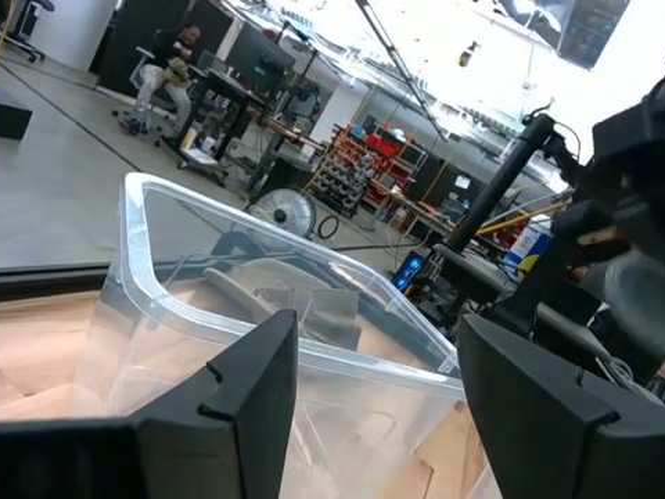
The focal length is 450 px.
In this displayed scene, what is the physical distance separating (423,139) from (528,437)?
4.888 meters

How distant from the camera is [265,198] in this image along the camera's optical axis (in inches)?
126.71

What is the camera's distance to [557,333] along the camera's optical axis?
936 millimetres

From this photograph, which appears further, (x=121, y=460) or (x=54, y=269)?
(x=54, y=269)

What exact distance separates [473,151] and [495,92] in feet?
2.055

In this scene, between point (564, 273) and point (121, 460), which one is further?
point (564, 273)

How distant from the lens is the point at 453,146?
4.669 metres

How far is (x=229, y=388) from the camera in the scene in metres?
0.067

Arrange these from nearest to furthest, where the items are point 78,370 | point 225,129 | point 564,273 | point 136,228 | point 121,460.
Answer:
1. point 121,460
2. point 136,228
3. point 78,370
4. point 564,273
5. point 225,129

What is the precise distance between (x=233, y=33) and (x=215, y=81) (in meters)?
0.570

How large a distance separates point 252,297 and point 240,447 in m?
0.315

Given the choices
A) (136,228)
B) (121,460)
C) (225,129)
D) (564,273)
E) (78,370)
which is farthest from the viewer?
(225,129)

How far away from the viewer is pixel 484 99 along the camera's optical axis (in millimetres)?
4564

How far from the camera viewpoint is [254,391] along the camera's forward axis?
2.67 inches

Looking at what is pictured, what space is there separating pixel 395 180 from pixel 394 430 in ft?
14.467

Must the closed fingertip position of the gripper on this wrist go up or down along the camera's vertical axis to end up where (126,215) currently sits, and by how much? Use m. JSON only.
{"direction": "up", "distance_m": 0.039}

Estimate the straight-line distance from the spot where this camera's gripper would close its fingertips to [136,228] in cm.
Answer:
18.2

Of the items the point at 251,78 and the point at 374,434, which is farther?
the point at 251,78

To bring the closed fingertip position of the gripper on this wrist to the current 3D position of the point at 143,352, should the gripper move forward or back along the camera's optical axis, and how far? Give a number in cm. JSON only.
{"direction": "forward", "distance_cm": 10.4}

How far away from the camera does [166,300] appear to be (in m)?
0.201

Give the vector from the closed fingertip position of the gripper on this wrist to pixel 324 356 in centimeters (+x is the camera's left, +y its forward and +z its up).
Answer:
(1.7, 12.4, -3.6)

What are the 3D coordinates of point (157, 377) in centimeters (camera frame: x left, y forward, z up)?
(8.6, 22.0, -6.3)

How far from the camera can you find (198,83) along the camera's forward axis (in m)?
3.749

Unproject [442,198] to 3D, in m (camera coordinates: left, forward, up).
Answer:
(-1.114, 4.517, 0.511)

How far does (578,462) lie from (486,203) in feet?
3.526

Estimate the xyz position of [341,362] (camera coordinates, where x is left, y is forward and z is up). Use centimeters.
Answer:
(-0.5, 23.8, -6.0)

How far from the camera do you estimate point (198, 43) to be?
13.084ft
